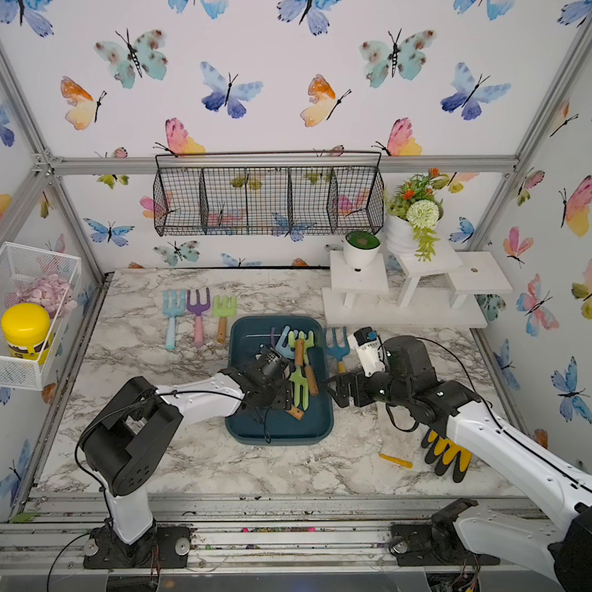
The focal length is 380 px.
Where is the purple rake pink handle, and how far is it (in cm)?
(198, 323), 110.2 cm
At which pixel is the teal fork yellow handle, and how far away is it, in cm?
(337, 350), 105.9 cm
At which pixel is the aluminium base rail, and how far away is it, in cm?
(304, 535), 77.9 cm
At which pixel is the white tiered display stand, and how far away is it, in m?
(431, 303), 1.132 m
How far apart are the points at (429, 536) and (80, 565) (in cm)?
69.0
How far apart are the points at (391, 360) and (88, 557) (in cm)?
69.2
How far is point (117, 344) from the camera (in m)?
1.075
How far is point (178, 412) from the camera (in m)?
0.510
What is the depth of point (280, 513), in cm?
82.0
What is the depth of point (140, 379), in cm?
52.9
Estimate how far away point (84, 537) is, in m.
0.757
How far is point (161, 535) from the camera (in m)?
0.767
